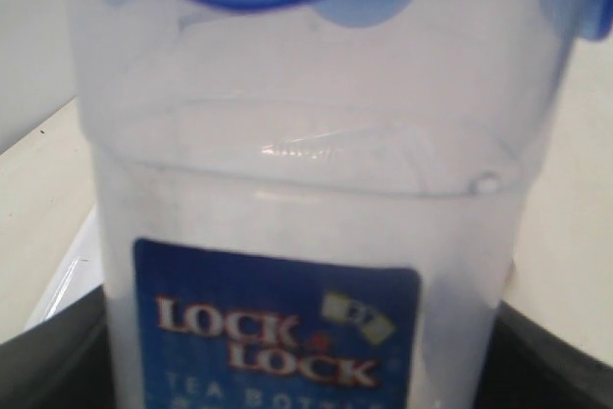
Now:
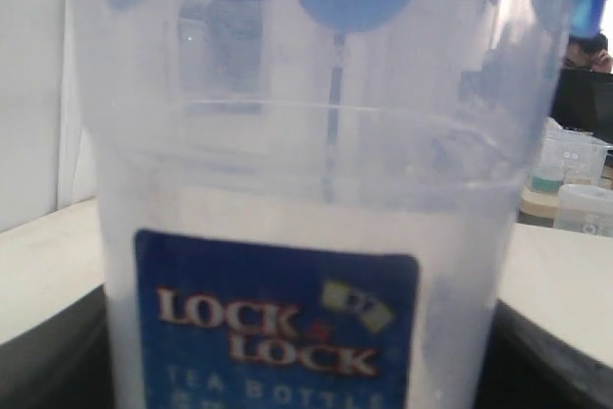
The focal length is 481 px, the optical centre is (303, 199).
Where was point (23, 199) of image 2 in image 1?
[71, 69]
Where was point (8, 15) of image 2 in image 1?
out of view
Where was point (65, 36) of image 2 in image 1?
out of view
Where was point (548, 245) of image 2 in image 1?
out of view
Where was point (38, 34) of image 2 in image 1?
out of view
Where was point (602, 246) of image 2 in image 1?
out of view
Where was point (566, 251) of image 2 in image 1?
out of view
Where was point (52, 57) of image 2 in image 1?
out of view
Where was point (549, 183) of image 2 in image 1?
out of view
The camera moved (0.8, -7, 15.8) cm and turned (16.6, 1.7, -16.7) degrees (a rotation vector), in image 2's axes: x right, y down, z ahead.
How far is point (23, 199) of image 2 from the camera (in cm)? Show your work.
Same point in image 1: (71, 69)
Lens distortion: small
Without the rotation = (71, 69) rotated by (-16.6, -1.7, 16.7) degrees = (92, 149)
Shift in x = 92 - 23 = 69 px
Pixels from centre = 92 - 303 = -211 px
Depth = (focal length * move right - pixels from centre * move ahead) / shift = (481 * 0.8 - (-211) * 15.8) / 69 = (384.8 - (-3333.8)) / 69 = 3718.6 / 69 = 53.9 cm
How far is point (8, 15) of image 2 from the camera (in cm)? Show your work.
Same point in image 1: out of view, so can't triangulate
Depth ~ 50.5 cm
